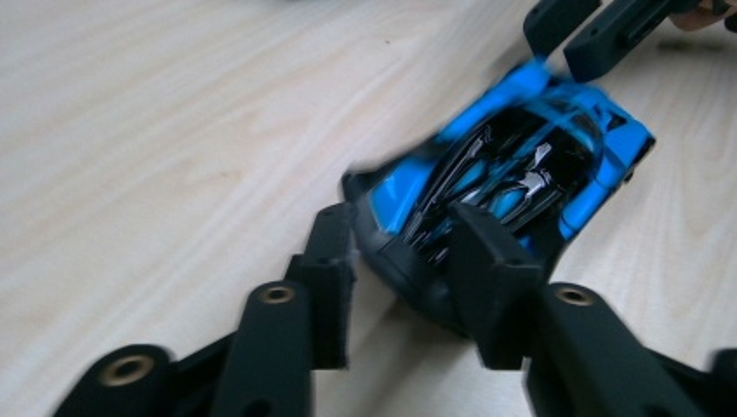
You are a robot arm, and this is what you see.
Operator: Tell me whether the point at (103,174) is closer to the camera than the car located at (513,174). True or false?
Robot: false
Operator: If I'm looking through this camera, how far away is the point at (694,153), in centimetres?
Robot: 18 centimetres, roughly.
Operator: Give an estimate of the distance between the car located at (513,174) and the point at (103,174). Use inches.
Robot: About 6 inches.
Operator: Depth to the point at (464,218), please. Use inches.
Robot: Somewhere near 3 inches.
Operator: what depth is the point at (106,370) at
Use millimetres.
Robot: Somewhere near 55 millimetres.
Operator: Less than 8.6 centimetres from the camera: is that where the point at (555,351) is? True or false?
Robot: true
